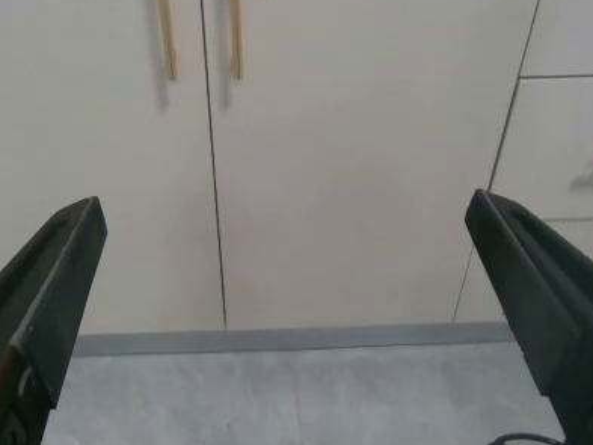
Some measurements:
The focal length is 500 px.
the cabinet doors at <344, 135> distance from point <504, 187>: 26 cm
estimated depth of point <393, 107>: 64 cm
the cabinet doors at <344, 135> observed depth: 66 cm
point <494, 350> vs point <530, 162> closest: point <530, 162>
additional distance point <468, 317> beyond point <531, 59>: 26 cm
